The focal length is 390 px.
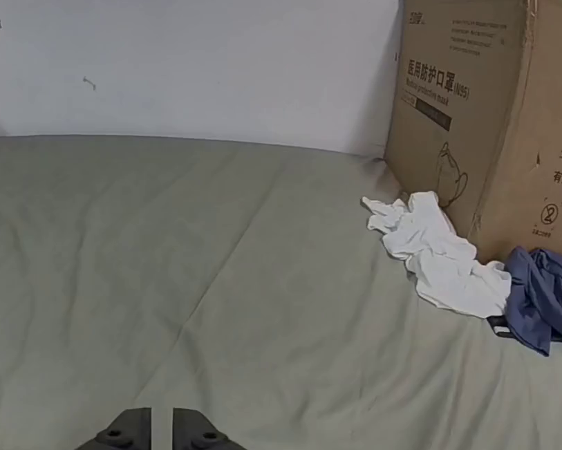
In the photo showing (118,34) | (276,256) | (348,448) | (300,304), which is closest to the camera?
(348,448)

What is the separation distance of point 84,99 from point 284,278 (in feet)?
3.098

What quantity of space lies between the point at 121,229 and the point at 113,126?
666 mm

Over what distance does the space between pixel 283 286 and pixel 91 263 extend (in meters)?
0.285

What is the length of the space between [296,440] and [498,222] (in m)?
0.511

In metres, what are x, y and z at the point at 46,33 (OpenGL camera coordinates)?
(-0.687, 0.629, -0.989)

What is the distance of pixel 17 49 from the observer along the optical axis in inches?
39.23

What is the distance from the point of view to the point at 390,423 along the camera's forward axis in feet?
1.245

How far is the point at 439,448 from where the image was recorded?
357 millimetres

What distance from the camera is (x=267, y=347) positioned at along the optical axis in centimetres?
44.8

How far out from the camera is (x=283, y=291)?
548 millimetres

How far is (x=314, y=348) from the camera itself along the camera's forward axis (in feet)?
1.504

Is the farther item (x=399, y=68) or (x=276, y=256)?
(x=399, y=68)

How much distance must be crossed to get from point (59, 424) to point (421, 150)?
0.907 m

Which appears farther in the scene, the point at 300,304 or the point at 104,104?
the point at 104,104

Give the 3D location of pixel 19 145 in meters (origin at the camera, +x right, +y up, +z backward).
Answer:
(-0.783, 0.264, -1.004)

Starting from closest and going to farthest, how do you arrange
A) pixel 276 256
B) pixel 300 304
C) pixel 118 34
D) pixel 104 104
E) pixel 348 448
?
pixel 348 448 < pixel 300 304 < pixel 276 256 < pixel 118 34 < pixel 104 104

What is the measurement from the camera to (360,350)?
18.47 inches

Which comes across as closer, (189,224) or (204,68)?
(189,224)

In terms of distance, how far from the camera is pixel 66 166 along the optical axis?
86.6cm

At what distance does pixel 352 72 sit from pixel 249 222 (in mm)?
660

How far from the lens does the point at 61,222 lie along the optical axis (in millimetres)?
622

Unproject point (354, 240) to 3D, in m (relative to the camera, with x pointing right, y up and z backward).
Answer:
(0.135, -0.026, -0.714)
